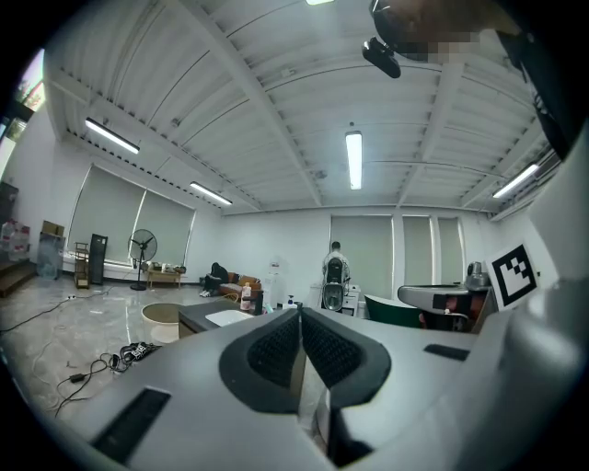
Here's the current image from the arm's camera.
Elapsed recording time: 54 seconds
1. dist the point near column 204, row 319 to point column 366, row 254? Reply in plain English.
Just about 3.25 m.
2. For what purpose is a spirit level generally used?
A spirit level is used to check whether a surface is truly horizontal or vertical.
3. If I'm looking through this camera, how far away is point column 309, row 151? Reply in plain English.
Roughly 1.95 m.
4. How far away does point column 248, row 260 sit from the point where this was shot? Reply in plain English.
It's about 4.02 m away.
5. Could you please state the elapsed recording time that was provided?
The elapsed recording time provided is 54 seconds.
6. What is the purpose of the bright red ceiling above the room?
The ceiling is not bright red; it is white or pale grey.
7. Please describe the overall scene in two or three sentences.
The photograph presents a wide, fisheye view of a spacious room with pale walls, a shiny floor and elongated ceiling lights. The dark-tipped jaws of a gripper occupy the foreground, while furniture, covered windows and a standing figure appear farther back. Cables lie across the floor on the left side.
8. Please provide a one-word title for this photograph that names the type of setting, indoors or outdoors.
Indoors
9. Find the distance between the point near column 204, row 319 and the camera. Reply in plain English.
Looks like 0.70 m.
